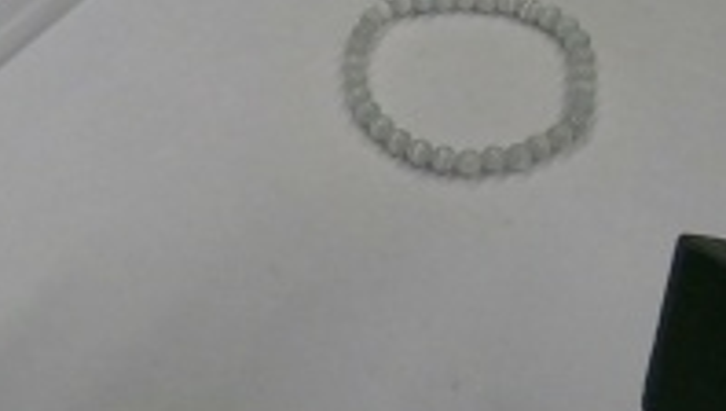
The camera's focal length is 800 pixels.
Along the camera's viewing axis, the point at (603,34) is 9.0 in out.
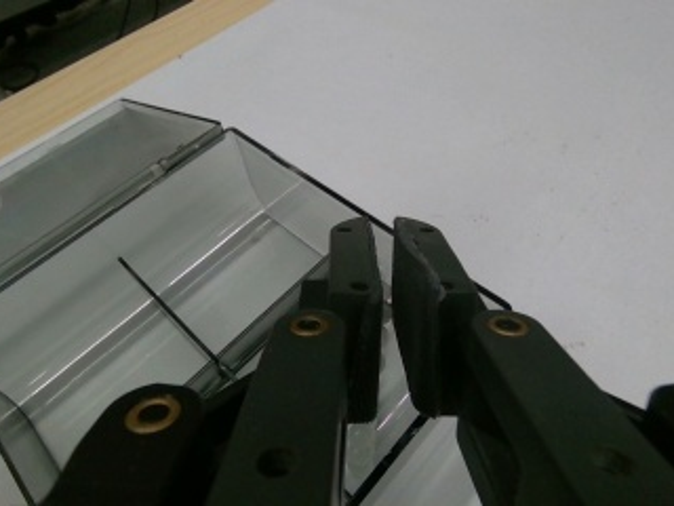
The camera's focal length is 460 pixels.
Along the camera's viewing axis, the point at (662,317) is 6.3 in out.
